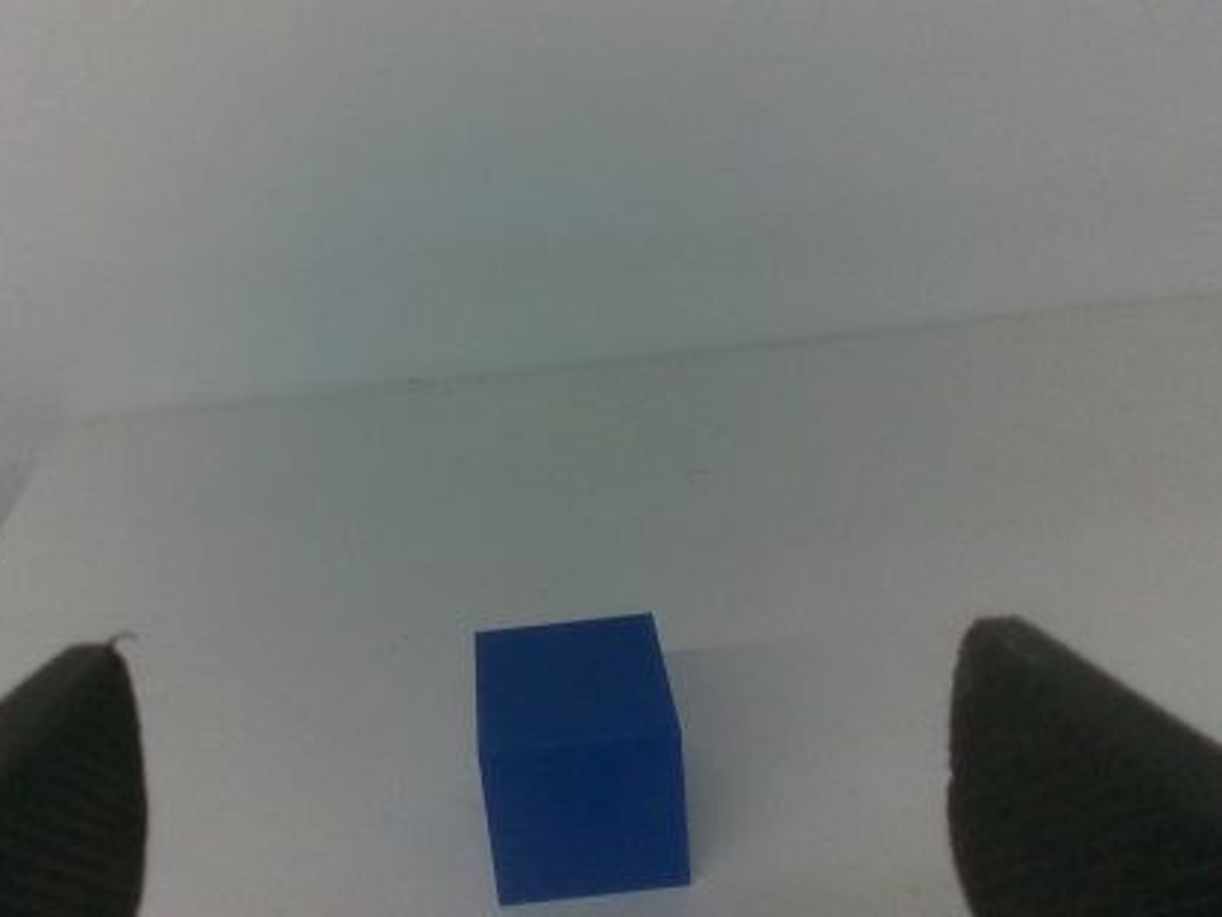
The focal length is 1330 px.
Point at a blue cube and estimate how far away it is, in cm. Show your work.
Pixel: (577, 715)
Edge pixels: (483, 769), (679, 748)
Size in pixels = √((679 − 483)² + (769 − 748)²) = 197 px
Actual size ≈ 4.7 cm
Distance = focal length × actual size / size in pixels = 1330 × 4.7 / 197 = 31.7 cm
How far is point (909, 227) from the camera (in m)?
0.626
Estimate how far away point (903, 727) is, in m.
0.390
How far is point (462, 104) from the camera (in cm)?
59.5
